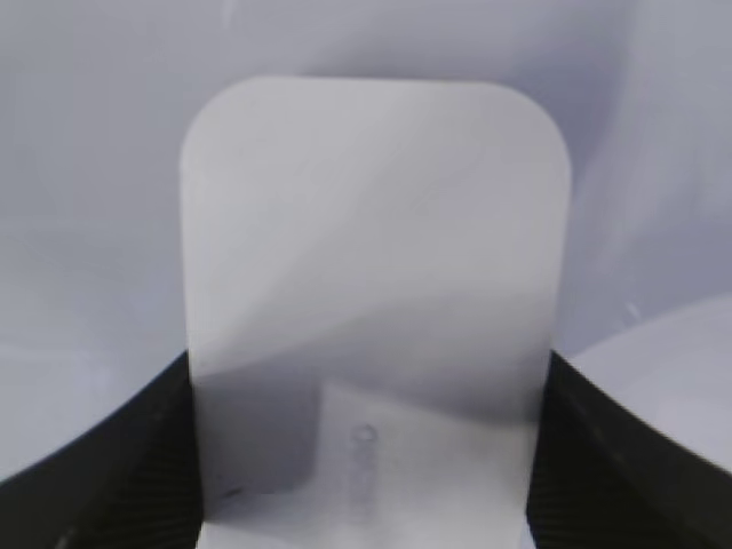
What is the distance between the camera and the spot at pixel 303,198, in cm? Approximately 8.8 cm
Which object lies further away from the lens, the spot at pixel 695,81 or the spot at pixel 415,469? The spot at pixel 695,81
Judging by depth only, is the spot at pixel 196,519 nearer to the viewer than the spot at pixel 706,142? Yes
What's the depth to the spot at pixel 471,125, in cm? Approximately 8.5 cm
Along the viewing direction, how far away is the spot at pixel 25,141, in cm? Approximately 13.1 cm
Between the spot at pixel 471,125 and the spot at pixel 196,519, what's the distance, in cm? Approximately 8.1 cm
